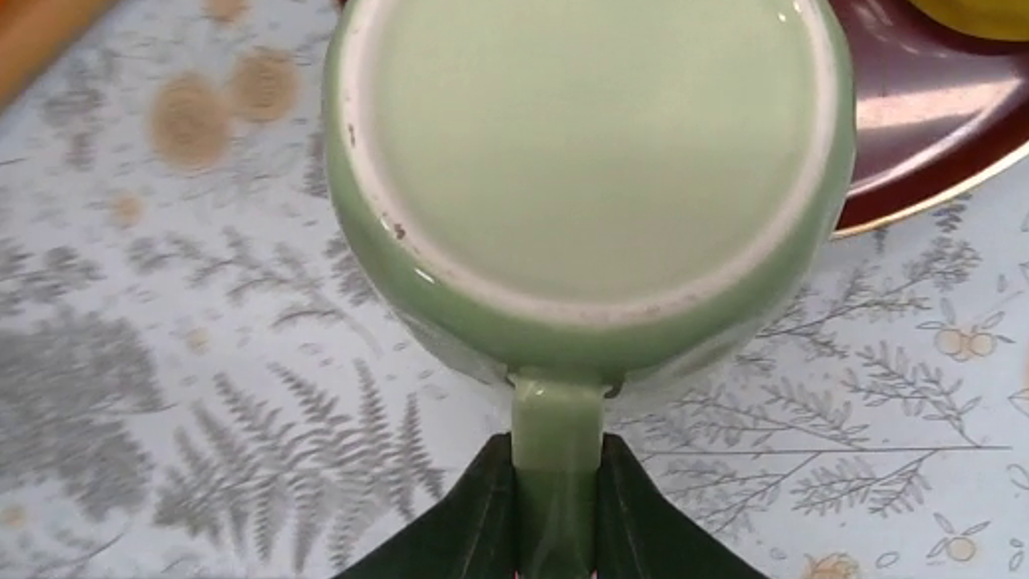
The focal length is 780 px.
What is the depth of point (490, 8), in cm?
11.0
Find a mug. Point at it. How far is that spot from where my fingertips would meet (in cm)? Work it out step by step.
Where the fingertips would meet: at (558, 452), depth: about 14.9 cm
Mug: at (589, 104), depth: about 10.9 cm
Forward = object depth - fingertip depth = 10.9 - 14.9 = -4.0 cm
Right of the fingertips: about 0.5 cm
Down from the fingertips: about -5.4 cm
Distance = sqrt(forward^2 + right^2 + down^2) = sqrt((-4.0)^2 + 0.5^2 + (-5.4)^2) = 6.7 cm
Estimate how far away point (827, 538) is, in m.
0.29
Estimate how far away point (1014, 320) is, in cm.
26.5
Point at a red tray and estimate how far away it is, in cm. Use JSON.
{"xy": [954, 106], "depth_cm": 25.2}
